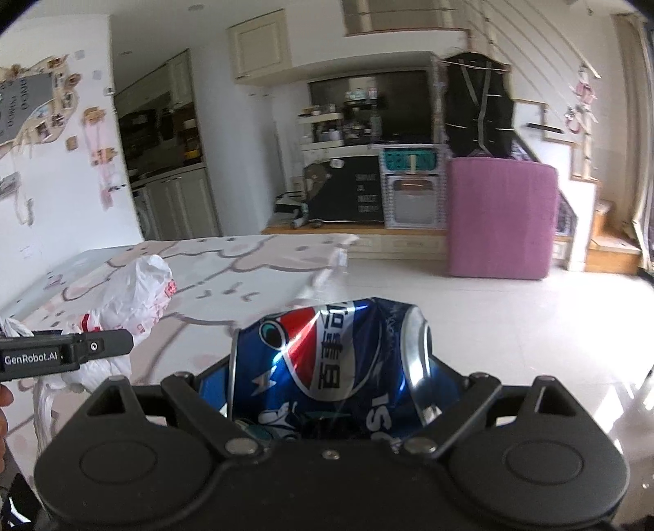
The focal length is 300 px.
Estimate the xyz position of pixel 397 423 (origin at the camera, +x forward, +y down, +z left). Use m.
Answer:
(0.096, 0.049, -0.022)

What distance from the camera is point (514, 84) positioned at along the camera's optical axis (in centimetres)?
134.1

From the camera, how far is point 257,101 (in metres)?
2.142

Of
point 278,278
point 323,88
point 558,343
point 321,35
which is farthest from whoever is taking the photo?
point 323,88

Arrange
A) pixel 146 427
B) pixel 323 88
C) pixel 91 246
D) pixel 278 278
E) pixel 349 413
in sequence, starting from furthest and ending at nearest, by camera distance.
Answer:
1. pixel 323 88
2. pixel 91 246
3. pixel 278 278
4. pixel 349 413
5. pixel 146 427

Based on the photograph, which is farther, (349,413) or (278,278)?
(278,278)

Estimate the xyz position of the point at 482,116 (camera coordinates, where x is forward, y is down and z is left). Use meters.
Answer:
(1.483, -1.019, -0.904)

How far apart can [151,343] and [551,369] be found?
148.6 cm

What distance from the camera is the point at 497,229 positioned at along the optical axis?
1657mm

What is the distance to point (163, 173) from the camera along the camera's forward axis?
246.3cm

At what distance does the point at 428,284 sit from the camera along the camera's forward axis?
187.7cm

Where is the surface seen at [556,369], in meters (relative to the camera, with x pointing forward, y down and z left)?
(1.088, 0.397, -1.028)

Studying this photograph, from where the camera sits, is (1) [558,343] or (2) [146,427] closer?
(2) [146,427]

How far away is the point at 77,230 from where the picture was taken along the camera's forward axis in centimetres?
100.0

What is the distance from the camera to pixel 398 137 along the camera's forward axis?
202.5 cm

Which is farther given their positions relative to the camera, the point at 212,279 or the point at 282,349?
the point at 212,279

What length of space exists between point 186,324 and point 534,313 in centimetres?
171.7

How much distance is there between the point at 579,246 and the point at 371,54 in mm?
1960

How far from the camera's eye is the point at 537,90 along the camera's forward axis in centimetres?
130.0

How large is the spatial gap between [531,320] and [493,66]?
1.525 metres

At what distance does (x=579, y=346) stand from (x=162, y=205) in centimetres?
353.3

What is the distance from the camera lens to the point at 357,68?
1873 mm

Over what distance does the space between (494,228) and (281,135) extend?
1.894 metres
